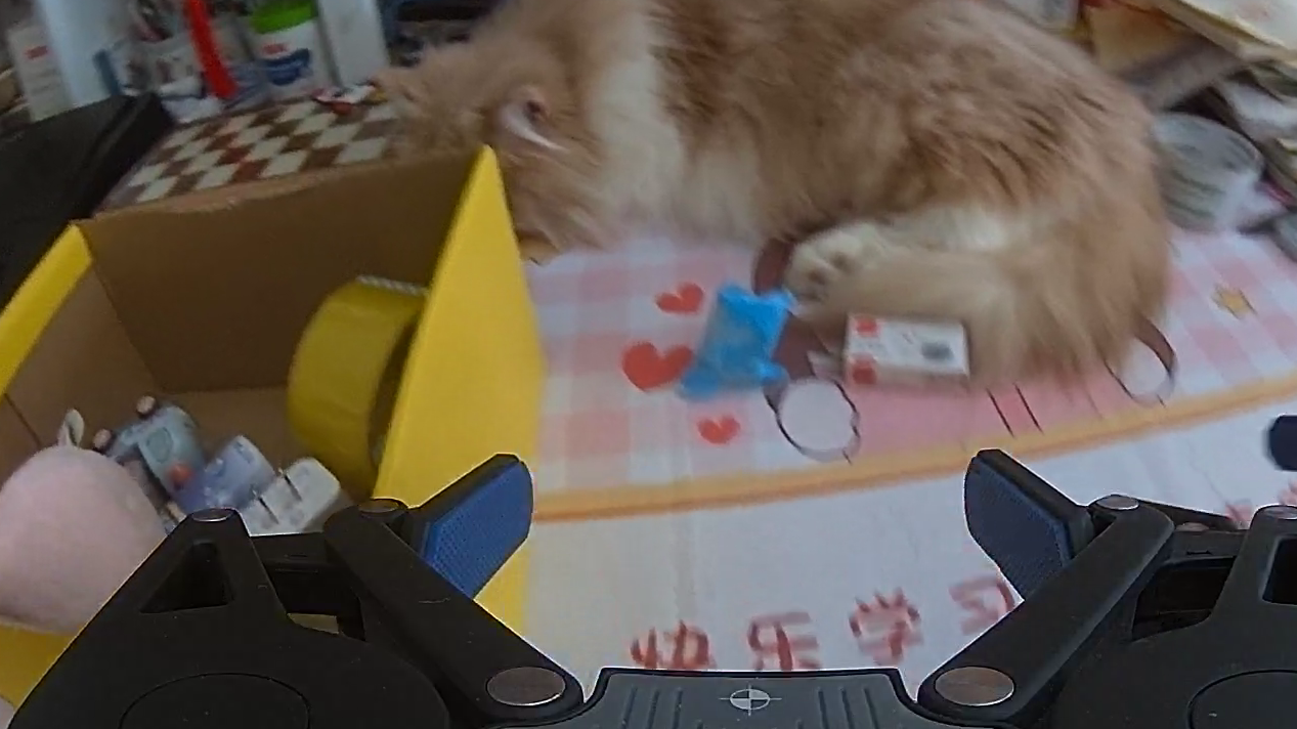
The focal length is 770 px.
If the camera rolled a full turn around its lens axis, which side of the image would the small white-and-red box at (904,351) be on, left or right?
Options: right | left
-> right
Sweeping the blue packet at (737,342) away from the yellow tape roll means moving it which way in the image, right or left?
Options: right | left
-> right
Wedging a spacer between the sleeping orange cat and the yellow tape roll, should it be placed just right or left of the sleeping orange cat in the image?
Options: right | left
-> left
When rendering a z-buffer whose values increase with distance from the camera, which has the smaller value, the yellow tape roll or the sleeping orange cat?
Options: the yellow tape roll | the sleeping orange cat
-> the yellow tape roll
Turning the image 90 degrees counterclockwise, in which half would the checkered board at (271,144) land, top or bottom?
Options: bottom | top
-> bottom
